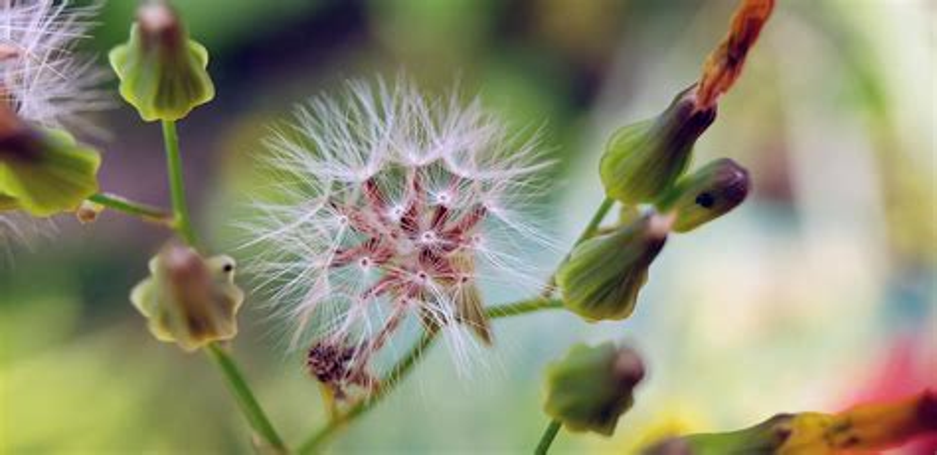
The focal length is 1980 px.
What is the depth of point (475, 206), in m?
0.074
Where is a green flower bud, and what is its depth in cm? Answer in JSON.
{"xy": [653, 151], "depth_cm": 7.1}
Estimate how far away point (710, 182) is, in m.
0.071
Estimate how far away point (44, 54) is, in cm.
7.6
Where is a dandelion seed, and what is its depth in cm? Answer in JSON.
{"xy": [394, 220], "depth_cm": 7.1}
